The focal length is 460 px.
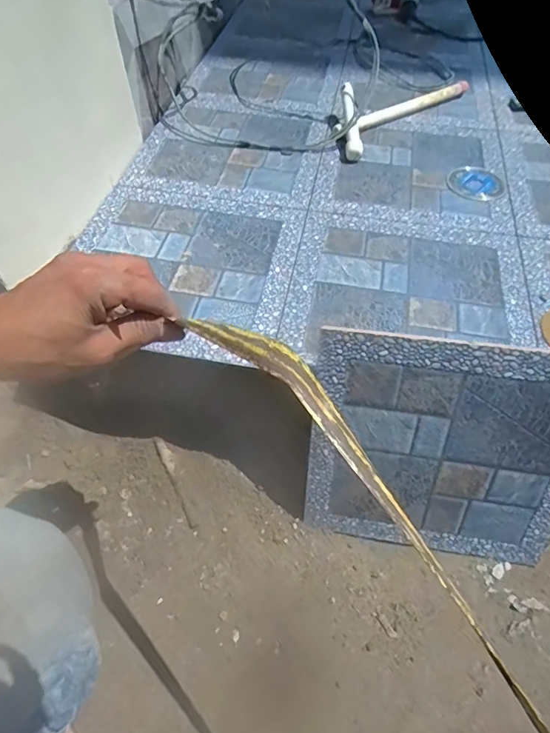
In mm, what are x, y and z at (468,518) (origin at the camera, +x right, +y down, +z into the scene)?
(231, 182, 549)

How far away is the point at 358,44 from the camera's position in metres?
1.043

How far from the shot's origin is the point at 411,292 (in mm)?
580

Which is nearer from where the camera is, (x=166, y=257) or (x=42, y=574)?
(x=42, y=574)

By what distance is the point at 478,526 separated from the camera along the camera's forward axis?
55.2 centimetres

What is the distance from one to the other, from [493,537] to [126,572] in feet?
1.481

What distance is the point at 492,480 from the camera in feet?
1.696

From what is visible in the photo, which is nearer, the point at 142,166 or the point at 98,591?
the point at 98,591

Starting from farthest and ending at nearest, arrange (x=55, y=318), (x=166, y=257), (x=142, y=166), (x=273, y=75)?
1. (x=273, y=75)
2. (x=142, y=166)
3. (x=166, y=257)
4. (x=55, y=318)

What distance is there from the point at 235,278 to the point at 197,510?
1.004ft

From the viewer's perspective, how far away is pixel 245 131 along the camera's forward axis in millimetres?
813

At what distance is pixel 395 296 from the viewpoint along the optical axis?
57.6 centimetres

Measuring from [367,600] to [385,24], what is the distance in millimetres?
1245

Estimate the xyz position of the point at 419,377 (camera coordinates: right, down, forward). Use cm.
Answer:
(14.7, 1.1, 47.1)

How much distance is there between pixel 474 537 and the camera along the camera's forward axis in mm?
565

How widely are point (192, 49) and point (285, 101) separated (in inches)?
9.36

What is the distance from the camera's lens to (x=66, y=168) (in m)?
0.670

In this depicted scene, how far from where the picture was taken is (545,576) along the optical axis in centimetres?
56.5

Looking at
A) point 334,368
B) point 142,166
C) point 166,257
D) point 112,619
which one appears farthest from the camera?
point 142,166

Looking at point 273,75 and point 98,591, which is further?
point 273,75

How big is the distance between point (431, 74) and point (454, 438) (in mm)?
838

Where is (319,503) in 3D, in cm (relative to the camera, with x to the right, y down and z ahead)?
(5.7, 17.5, 58.7)

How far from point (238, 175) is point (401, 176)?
10.13 inches
